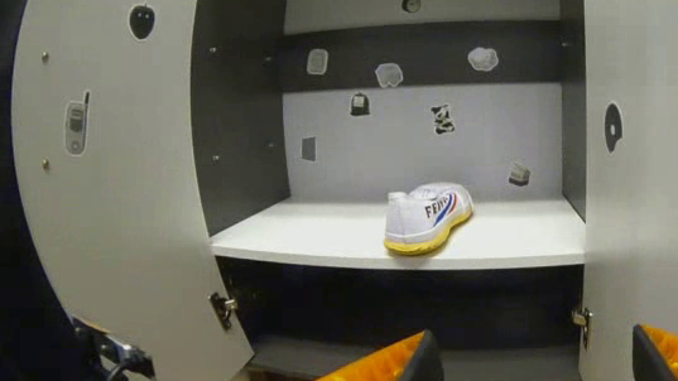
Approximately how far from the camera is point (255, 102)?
0.674 meters

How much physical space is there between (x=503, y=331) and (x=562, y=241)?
24.1 cm

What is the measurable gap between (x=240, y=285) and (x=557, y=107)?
61.9cm

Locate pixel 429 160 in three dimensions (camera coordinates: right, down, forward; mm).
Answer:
(160, -59, 687)

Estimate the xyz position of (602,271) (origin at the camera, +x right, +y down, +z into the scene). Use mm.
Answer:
(229, 92, 299)

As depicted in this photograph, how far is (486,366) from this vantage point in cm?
48.4

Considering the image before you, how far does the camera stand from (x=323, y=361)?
0.564 meters

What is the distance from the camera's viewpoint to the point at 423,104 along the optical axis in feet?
2.181

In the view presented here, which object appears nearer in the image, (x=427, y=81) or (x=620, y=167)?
(x=620, y=167)

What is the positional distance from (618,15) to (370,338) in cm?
59.6

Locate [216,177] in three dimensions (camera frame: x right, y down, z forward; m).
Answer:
(-0.189, -0.016, 0.586)

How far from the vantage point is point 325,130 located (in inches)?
29.33

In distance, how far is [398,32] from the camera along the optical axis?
64.9 cm

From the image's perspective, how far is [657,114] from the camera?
6.74 inches

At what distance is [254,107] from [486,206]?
429 mm

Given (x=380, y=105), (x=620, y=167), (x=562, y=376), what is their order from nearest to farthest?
(x=620, y=167) < (x=562, y=376) < (x=380, y=105)

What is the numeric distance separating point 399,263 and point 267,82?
44.4 centimetres

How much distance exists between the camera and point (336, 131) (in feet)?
2.419

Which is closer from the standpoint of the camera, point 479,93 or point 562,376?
point 562,376

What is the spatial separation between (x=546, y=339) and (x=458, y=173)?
0.350 m

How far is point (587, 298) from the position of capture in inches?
14.12

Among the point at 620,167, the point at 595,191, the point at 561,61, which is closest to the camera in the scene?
the point at 620,167

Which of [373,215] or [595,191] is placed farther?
[373,215]
